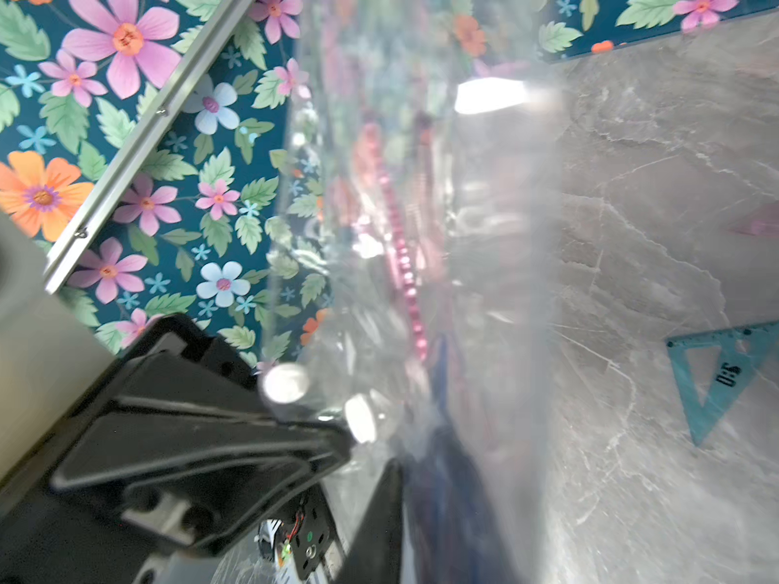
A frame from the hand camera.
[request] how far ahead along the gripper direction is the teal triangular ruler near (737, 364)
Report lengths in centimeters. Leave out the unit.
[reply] 13
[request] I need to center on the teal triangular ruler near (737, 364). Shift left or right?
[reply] right
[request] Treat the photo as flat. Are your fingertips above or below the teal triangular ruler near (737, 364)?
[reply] below
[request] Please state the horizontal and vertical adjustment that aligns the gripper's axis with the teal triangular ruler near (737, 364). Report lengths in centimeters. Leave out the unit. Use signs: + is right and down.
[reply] [23, 7]
